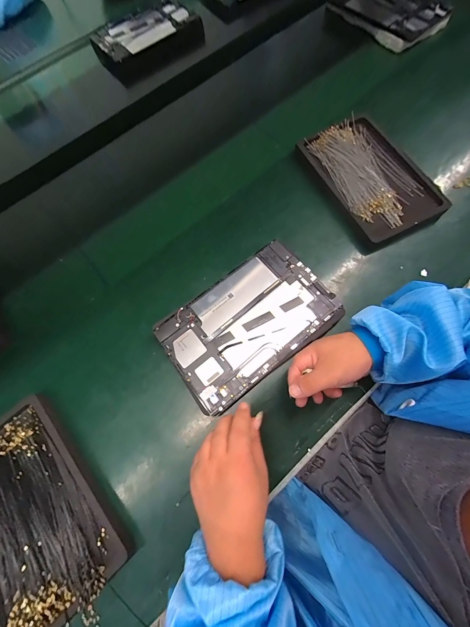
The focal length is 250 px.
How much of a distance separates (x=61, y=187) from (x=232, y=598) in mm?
909

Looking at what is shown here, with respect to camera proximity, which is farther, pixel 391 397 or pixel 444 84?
pixel 444 84

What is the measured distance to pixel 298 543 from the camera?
0.265 metres

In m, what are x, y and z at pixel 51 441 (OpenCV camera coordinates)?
(-0.251, 0.174, 0.346)

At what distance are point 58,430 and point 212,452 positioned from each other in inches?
9.41

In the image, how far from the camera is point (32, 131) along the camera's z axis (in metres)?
0.921

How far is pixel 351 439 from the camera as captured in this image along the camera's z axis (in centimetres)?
30.4

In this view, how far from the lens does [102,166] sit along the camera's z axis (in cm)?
68.9

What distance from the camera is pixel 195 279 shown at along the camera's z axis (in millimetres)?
426

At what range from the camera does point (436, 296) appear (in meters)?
0.261

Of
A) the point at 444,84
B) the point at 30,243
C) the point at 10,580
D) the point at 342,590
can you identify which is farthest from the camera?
the point at 30,243

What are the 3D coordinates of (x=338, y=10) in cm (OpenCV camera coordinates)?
(25.8, -75.3, 63.1)

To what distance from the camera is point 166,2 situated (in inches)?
26.24

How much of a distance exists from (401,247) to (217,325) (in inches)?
12.82

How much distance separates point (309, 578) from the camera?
0.220 metres

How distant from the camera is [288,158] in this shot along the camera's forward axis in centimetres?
47.5

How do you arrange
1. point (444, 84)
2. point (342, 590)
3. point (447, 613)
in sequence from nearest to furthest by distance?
point (447, 613) < point (342, 590) < point (444, 84)

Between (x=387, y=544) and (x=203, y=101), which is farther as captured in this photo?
(x=203, y=101)

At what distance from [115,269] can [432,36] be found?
80.4 centimetres

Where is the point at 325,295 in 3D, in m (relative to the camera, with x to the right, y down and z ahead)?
(0.133, -0.027, 0.372)

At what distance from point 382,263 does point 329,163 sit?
209 millimetres

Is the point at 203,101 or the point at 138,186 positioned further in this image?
the point at 138,186

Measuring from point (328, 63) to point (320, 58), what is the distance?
35 mm
